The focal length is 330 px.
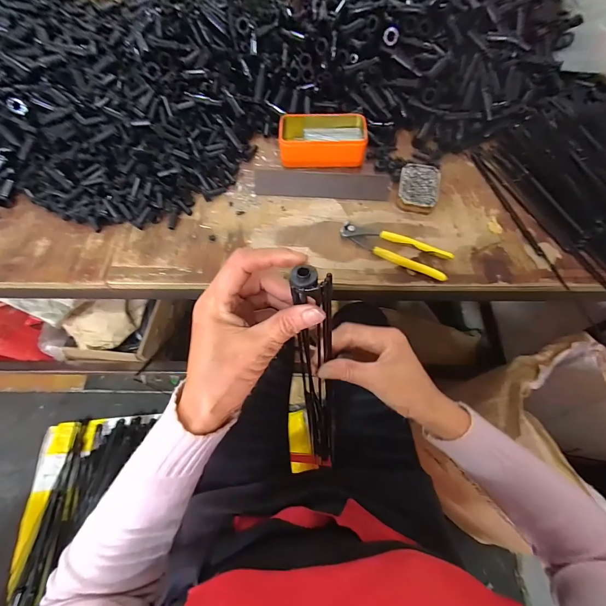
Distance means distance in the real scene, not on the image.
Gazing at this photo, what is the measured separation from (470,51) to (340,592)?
776mm

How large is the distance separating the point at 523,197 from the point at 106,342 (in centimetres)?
103.4

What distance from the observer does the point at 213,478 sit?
458 mm

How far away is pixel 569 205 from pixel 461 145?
0.632ft

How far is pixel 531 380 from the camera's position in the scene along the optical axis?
55.0 centimetres

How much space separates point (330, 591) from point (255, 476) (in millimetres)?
258

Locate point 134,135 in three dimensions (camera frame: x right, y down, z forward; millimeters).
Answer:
(-266, -264, 517)

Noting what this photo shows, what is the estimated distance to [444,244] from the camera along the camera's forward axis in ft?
1.63

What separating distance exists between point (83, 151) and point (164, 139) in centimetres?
12.8

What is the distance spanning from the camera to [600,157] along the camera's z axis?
1.619 ft

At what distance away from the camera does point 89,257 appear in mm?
490

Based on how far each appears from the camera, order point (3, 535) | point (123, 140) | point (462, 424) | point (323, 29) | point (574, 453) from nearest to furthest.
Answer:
point (462, 424) → point (123, 140) → point (323, 29) → point (574, 453) → point (3, 535)

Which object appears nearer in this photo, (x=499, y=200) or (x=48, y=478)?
(x=499, y=200)

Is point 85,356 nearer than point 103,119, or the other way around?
point 103,119

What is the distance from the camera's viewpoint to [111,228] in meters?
0.50

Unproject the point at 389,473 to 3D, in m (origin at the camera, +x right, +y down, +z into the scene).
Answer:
(0.117, 0.231, 0.442)

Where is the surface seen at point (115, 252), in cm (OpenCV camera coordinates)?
(-28.3, -7.5, 49.2)

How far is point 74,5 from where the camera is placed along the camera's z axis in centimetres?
73.3

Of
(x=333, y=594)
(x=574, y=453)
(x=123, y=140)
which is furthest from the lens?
(x=574, y=453)

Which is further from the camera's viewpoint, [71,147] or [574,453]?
[574,453]

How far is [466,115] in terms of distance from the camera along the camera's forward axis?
574mm

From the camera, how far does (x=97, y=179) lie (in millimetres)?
517

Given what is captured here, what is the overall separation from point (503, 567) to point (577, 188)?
3.267ft
